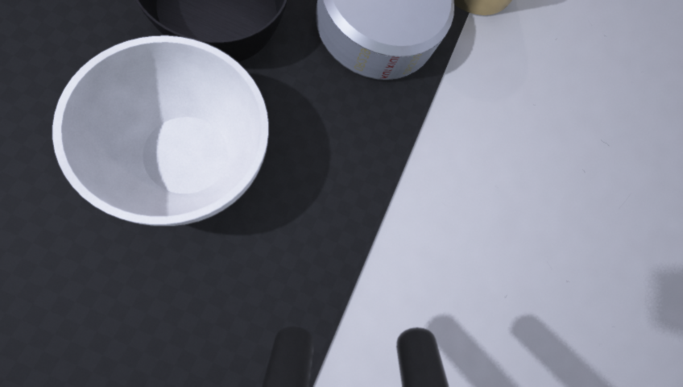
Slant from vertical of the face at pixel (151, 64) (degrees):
14°
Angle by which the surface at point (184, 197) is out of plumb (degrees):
46°
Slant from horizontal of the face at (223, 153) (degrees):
1°
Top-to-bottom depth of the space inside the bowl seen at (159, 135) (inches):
1.7 in
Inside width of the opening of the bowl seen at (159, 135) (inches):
3.4 in
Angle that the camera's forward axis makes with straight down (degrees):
17°
